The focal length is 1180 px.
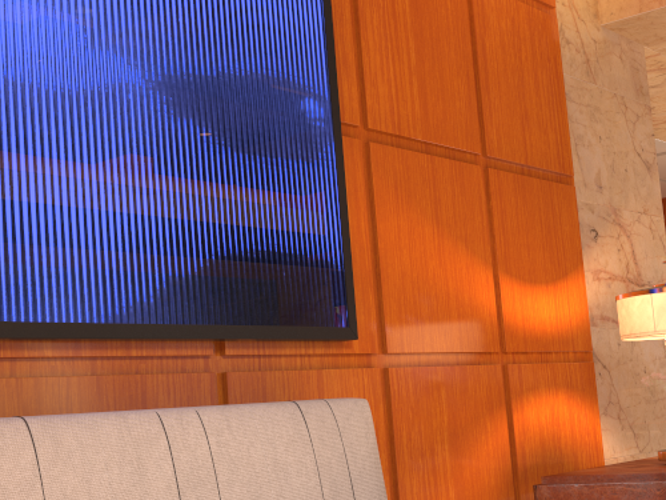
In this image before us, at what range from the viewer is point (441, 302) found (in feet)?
14.4

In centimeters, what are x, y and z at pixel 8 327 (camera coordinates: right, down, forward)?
(-77, 18, 282)

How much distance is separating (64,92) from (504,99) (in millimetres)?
2399

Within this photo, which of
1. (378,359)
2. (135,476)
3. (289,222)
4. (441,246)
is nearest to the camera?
(135,476)

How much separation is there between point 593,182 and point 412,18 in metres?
1.57

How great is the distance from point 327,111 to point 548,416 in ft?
5.73

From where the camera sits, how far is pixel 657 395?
5.85 meters

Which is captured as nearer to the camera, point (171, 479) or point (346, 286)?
point (171, 479)

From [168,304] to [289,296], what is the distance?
0.51 meters

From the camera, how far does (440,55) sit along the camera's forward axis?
464 cm

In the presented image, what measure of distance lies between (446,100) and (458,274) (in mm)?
688

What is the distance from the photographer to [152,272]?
321 cm

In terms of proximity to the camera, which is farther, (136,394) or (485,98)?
(485,98)

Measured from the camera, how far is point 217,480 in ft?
9.67

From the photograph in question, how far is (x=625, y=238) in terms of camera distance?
230 inches

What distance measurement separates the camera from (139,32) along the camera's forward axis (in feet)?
10.9

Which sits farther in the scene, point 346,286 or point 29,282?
point 346,286

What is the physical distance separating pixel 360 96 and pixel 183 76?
959mm

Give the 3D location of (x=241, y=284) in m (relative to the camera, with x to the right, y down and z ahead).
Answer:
(-0.27, 0.10, 3.48)

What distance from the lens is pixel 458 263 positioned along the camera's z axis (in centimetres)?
452

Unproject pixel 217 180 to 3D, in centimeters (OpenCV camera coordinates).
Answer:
(-34, -20, 347)

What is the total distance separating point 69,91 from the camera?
308 cm

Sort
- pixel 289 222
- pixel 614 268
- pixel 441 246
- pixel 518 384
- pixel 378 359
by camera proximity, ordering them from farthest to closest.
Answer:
1. pixel 614 268
2. pixel 518 384
3. pixel 441 246
4. pixel 378 359
5. pixel 289 222
